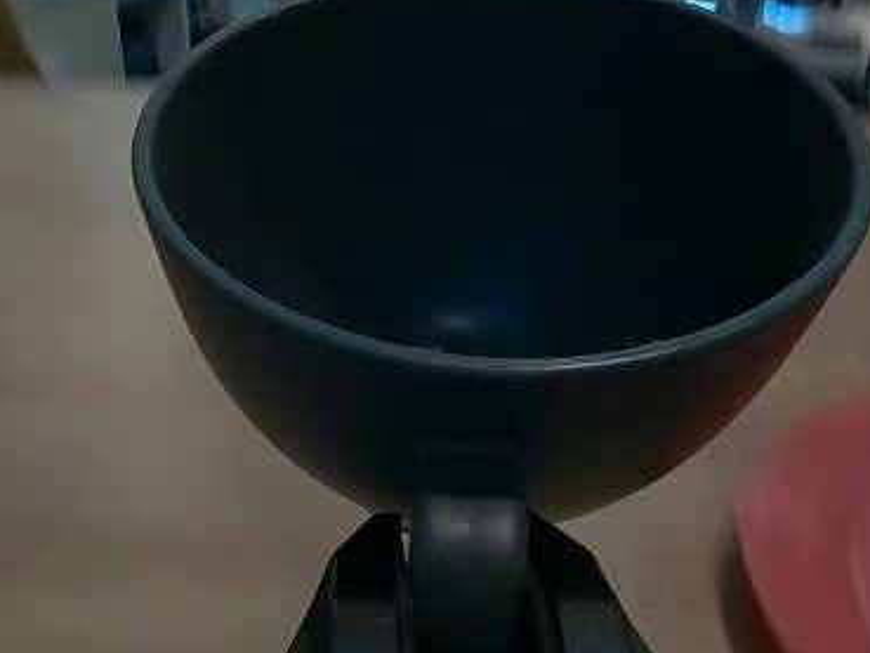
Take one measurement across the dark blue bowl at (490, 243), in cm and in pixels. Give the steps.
Physical size ≈ 6.9 cm
Edge pixels: (151, 229), (848, 258)
Size in the image = √((848 - 151)² + (258 - 229)²) = 698 px
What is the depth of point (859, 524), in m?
0.251
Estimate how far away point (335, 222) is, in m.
0.155
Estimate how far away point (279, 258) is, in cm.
14.9
